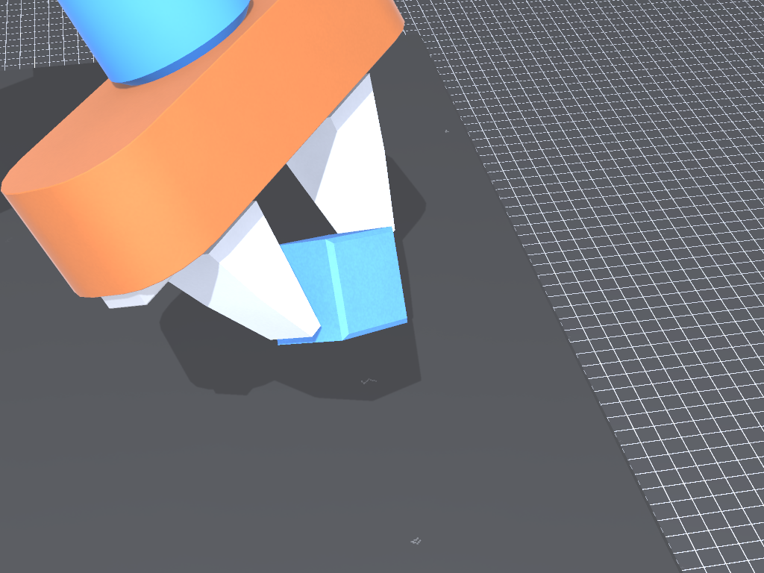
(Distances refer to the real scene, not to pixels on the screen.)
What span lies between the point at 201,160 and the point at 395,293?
8.5cm

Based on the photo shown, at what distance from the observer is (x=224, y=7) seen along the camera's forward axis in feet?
1.150

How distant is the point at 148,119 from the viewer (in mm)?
330

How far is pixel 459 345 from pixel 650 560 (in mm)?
127

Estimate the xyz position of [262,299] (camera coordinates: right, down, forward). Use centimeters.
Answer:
(-3.0, 0.3, 36.7)

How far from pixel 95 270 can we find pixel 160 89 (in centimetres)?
4.7

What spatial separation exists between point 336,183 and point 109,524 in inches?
6.13

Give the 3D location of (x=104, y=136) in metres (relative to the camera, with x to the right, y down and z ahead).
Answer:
(-0.065, -0.035, 0.337)

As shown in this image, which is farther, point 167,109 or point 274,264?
point 274,264

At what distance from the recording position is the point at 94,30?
349 mm

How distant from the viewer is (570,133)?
2.055m

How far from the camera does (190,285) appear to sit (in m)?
0.372

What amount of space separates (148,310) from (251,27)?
0.809 ft

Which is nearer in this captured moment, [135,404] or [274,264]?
[274,264]

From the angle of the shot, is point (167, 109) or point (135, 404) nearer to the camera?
point (167, 109)

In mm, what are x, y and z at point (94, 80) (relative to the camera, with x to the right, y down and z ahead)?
(-148, -106, 739)

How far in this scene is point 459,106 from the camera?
212.1cm

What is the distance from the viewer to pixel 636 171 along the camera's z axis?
6.469ft

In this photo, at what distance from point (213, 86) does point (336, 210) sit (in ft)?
0.262

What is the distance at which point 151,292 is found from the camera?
0.345 metres

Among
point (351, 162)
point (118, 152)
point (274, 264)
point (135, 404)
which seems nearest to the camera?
point (118, 152)

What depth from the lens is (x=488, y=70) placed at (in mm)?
2213

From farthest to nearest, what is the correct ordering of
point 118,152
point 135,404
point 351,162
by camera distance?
1. point 135,404
2. point 351,162
3. point 118,152
